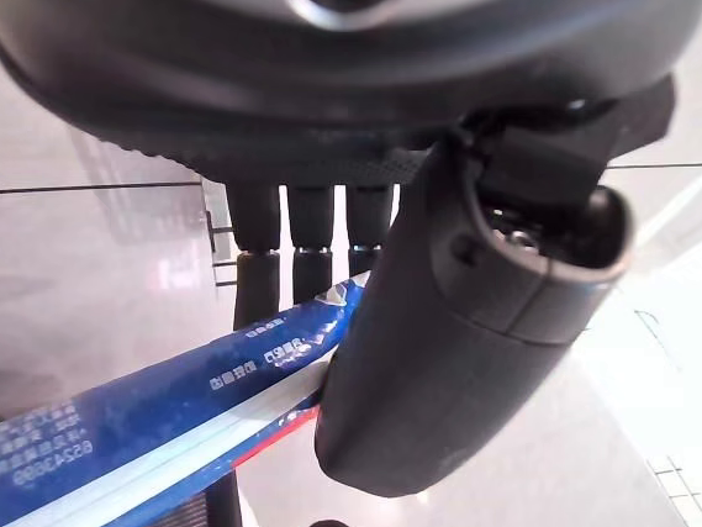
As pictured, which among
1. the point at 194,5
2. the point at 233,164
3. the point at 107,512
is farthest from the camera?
the point at 233,164

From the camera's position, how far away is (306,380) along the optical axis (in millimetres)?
95

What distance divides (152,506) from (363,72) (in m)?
0.084

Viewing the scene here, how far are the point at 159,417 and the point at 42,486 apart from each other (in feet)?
0.070

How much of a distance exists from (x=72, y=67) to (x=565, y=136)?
0.067 m

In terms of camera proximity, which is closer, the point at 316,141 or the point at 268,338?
the point at 316,141

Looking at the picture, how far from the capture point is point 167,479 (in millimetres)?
72

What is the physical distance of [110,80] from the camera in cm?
5.2

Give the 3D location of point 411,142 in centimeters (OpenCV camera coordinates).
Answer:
(1.0, -2.0, 6.1)

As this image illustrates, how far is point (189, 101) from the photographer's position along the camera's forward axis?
0.177 feet

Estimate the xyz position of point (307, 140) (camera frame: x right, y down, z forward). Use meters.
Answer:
(-0.007, -0.020, 0.062)

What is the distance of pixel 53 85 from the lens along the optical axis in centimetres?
5.5

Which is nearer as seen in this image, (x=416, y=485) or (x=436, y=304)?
(x=436, y=304)

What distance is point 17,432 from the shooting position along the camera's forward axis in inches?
2.62

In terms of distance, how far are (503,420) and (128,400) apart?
0.077m

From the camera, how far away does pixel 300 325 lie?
0.107 m

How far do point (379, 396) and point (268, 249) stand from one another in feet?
0.293

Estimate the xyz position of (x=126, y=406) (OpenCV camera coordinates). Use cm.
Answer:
(-4.8, 3.0, 7.8)

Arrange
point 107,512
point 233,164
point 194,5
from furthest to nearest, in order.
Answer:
1. point 233,164
2. point 107,512
3. point 194,5

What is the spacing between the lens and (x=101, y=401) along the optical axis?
77mm

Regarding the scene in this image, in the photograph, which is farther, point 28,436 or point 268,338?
point 268,338

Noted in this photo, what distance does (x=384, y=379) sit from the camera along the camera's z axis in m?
0.065

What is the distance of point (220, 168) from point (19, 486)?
0.242 ft
